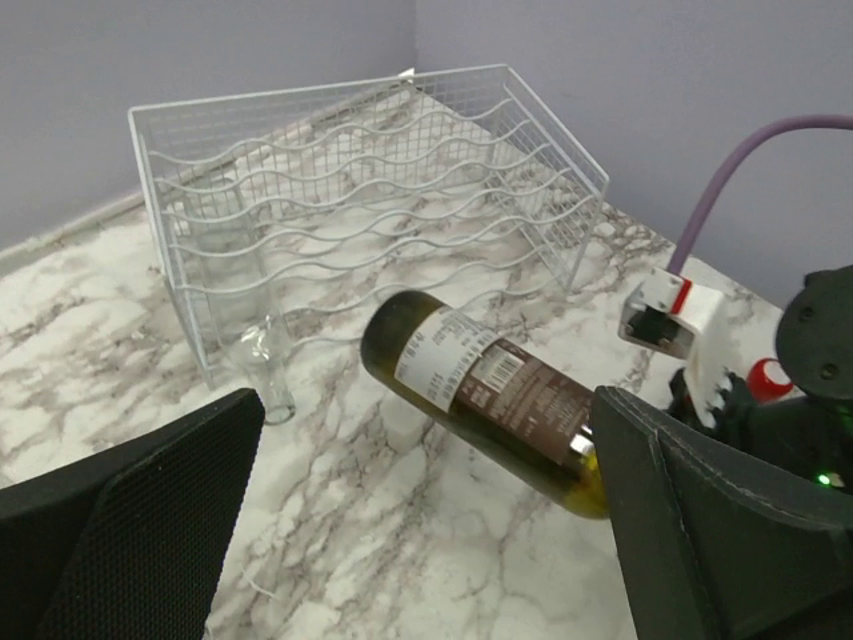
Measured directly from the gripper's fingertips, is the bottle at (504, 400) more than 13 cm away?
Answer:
Yes
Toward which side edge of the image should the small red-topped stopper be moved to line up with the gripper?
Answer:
Left
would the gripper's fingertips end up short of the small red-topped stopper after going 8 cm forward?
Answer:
Yes
